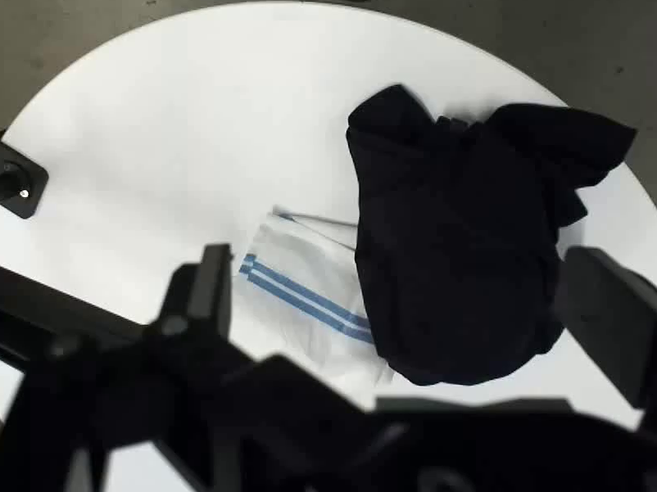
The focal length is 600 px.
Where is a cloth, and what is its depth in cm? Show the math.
Pixel: (460, 255)
Edges: (458, 384), (493, 110)
Size in the image = sqrt((493 - 458)**2 + (384 - 110)**2) = 276 px
Physical size ~ 27.6 cm
Distance from the camera = focal length * physical size / size in the image = 600 * 27.6 / 276 = 60.0 cm
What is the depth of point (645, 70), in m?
1.213
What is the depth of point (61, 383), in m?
0.097
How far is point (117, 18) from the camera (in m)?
1.433
